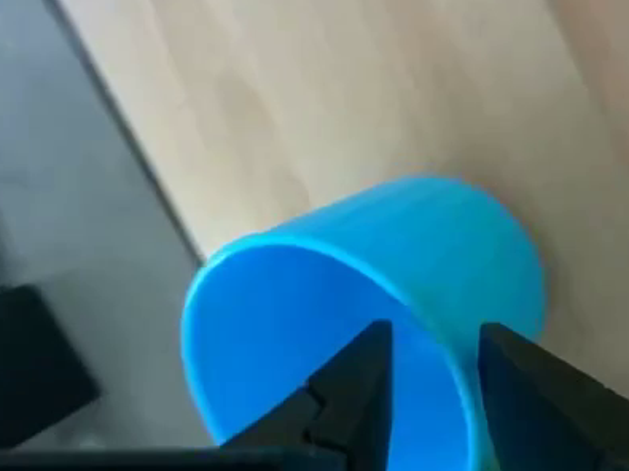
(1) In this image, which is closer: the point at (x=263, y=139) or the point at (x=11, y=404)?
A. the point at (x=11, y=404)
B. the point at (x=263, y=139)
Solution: B
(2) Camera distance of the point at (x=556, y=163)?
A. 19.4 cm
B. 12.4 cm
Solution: A
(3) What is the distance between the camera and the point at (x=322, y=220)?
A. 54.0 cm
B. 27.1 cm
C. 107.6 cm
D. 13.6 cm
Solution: D
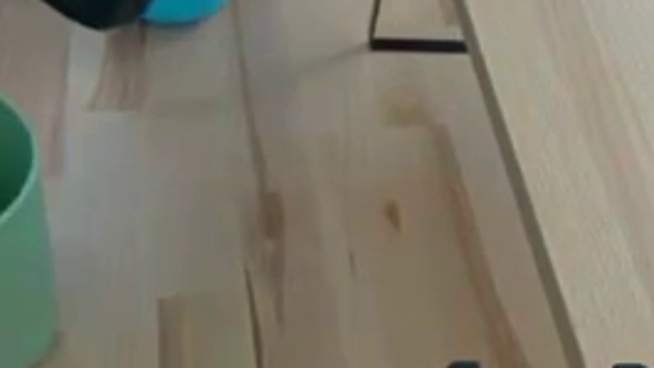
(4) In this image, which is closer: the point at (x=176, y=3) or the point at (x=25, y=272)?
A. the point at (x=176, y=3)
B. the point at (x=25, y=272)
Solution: B
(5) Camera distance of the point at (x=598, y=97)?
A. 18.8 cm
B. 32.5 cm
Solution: B
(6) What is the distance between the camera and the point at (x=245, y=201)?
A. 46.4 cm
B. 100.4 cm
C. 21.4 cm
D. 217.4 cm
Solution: A
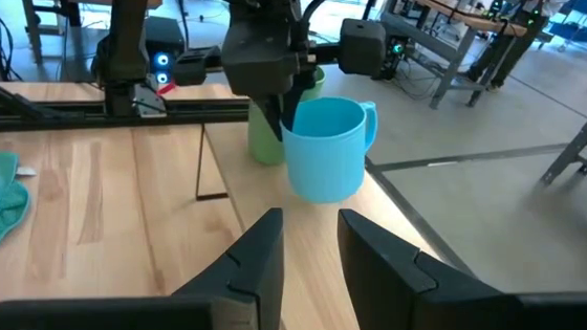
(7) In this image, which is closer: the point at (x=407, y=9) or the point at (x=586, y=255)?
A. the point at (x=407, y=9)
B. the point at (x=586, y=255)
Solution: B
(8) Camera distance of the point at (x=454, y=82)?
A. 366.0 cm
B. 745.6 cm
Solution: A
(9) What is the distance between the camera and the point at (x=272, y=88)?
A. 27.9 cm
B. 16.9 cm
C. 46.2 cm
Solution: A
